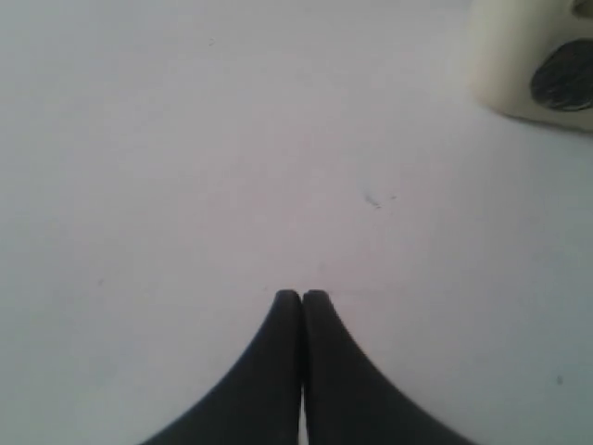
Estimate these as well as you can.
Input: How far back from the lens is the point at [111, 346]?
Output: Around 23.5 cm.
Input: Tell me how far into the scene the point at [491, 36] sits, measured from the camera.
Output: Around 37.1 cm.
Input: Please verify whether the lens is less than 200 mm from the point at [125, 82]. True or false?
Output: False.
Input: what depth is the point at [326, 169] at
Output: Around 34.7 cm.
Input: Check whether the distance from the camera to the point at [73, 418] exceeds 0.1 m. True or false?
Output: True.
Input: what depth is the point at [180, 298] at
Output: Around 25.7 cm.
